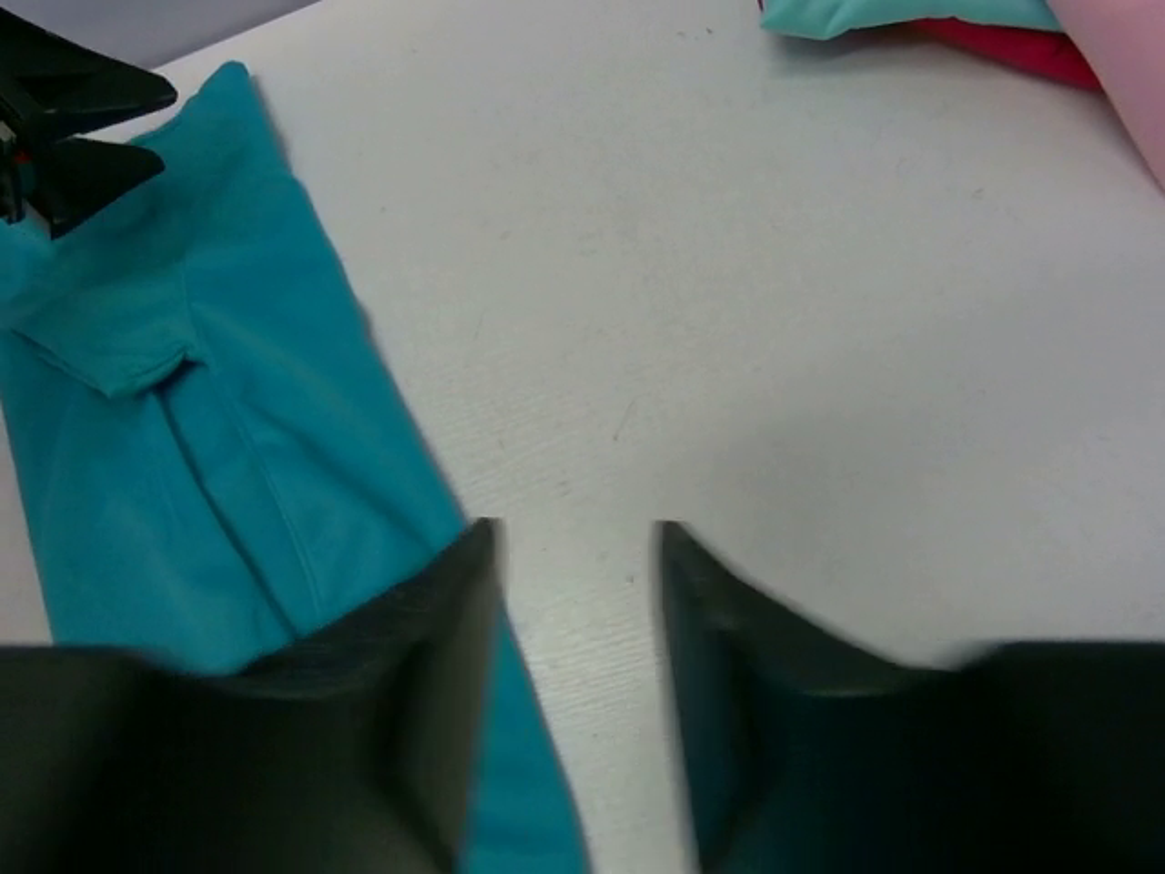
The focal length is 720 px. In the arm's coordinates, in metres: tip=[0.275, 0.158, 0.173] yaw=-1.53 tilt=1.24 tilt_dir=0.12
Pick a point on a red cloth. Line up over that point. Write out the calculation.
Red cloth: pixel (1042, 53)
Where the gripper would land: (665, 618)
Gap right in the picture ≈ 0.201 m
Gap up in the picture ≈ 0.267 m
Picture right, in the arm's axes = (cos(yaw), sin(yaw)) = (cos(-1.53), sin(-1.53)) = (0.041, -0.999)
Picture up, in the arm's axes = (-sin(yaw), cos(yaw)) = (0.999, 0.041)
Move = gap right × picture right + gap up × picture up = 0.201 × (0.041, -0.999) + 0.267 × (0.999, 0.041) = (0.275, -0.190) m
Goal = tip + move = (0.275, 0.158) + (0.275, -0.190) = (0.550, -0.032) m
Length of the move = √(0.275² + (-0.190)²) = 0.334 m
Lined up before the move (within 0.02 m)? 0.334 ≥ 0.02, so no
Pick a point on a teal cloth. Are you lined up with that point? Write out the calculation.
Teal cloth: pixel (228, 474)
Where the gripper would land: (665, 618)
Gap right in the picture ≈ -0.223 m
Gap up in the picture ≈ 0.077 m
Picture right, in the arm's axes = (cos(yaw), sin(yaw)) = (cos(-1.53), sin(-1.53)) = (0.041, -0.999)
Picture up, in the arm's axes = (-sin(yaw), cos(yaw)) = (0.999, 0.041)
Move = gap right × picture right + gap up × picture up = -0.223 × (0.041, -0.999) + 0.077 × (0.999, 0.041) = (0.068, 0.226) m
Goal = tip + move = (0.275, 0.158) + (0.068, 0.226) = (0.343, 0.384) m
Length of the move = √(0.068² + 0.226²) = 0.236 m
Lined up (within 0.02 m)? 0.236 ≥ 0.02, so no
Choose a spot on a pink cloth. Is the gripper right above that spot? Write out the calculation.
Pink cloth: pixel (1118, 35)
Where the gripper would land: (665, 618)
Gap right in the picture ≈ 0.214 m
Gap up in the picture ≈ 0.238 m
Picture right, in the arm's axes = (cos(yaw), sin(yaw)) = (cos(-1.53), sin(-1.53)) = (0.041, -0.999)
Picture up, in the arm's axes = (-sin(yaw), cos(yaw)) = (0.999, 0.041)
Move = gap right × picture right + gap up × picture up = 0.214 × (0.041, -0.999) + 0.238 × (0.999, 0.041) = (0.247, -0.204) m
Goal = tip + move = (0.275, 0.158) + (0.247, -0.204) = (0.522, -0.046) m
Length of the move = √(0.247² + (-0.204)²) = 0.320 m
Lined up (within 0.02 m)? 0.320 ≥ 0.02, so no
